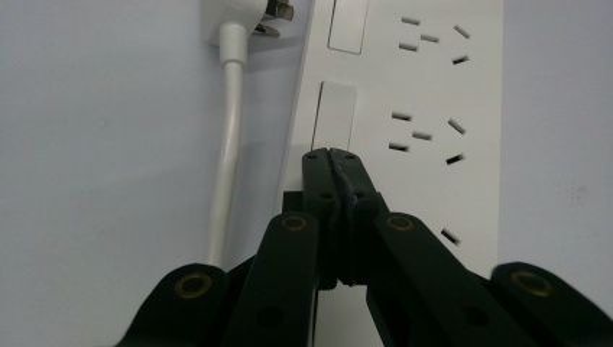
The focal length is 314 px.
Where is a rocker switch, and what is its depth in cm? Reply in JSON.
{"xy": [334, 116], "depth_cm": 12.1}
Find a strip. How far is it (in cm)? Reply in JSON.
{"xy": [434, 181], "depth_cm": 12.1}
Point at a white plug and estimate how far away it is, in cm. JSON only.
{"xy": [239, 17], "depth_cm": 12.1}
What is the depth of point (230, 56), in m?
0.120
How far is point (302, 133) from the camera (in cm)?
11.9
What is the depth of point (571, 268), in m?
0.147
